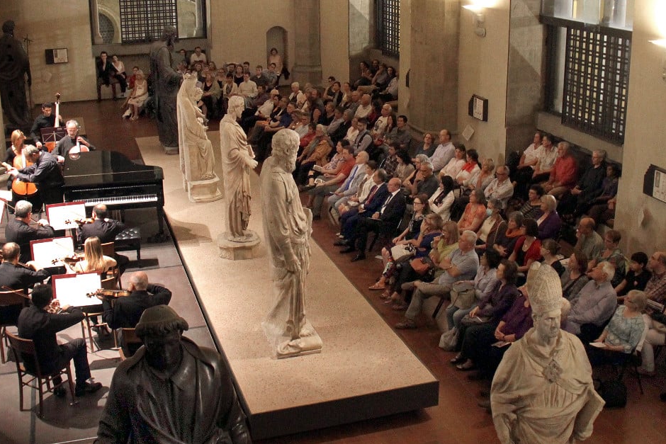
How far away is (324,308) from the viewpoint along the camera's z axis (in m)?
10.00

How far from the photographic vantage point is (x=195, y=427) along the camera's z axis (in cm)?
448

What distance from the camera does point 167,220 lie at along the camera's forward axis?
13105mm

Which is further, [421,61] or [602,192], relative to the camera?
[421,61]

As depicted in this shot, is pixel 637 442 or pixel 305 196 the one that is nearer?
pixel 637 442

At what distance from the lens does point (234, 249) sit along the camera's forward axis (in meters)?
11.5

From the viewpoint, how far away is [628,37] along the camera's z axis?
1237cm

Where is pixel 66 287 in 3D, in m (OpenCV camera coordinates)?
(-2.47, 0.61, 8.55)

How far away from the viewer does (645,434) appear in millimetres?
8009

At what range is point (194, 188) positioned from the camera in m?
14.0

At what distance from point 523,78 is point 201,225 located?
544cm

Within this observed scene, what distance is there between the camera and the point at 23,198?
13394 millimetres

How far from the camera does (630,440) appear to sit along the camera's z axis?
7.94 meters

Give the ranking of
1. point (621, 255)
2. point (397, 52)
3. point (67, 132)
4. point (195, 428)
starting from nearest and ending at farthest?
1. point (195, 428)
2. point (621, 255)
3. point (67, 132)
4. point (397, 52)

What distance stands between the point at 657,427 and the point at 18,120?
46.1ft

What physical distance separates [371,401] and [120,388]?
4.08 m

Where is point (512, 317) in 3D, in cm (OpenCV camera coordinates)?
(167, 89, 862)

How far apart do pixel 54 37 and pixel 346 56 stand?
734 cm

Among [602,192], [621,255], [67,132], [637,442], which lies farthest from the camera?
[67,132]

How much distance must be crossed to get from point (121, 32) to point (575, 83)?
14.0 m

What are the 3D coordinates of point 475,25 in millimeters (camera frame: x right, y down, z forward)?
(2307, -3199, 14895)

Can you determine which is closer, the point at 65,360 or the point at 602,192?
the point at 65,360

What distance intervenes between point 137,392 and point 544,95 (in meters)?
11.1
